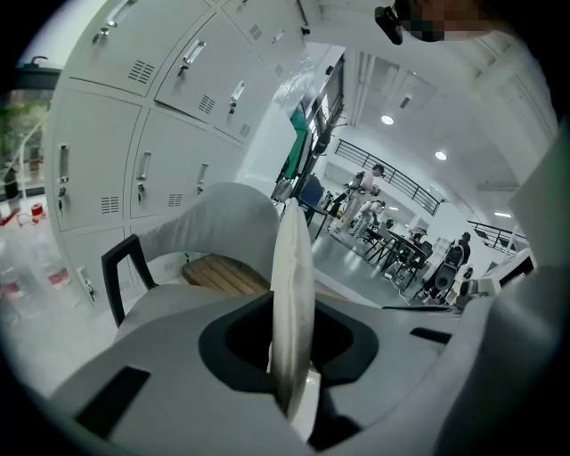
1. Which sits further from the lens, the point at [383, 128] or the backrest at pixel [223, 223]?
point at [383, 128]
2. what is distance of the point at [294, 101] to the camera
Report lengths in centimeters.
94.8
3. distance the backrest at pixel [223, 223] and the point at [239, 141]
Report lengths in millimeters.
540
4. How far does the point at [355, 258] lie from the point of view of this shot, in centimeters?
214.8
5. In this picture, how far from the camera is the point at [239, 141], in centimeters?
68.3
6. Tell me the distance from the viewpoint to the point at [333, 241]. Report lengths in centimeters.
243.7
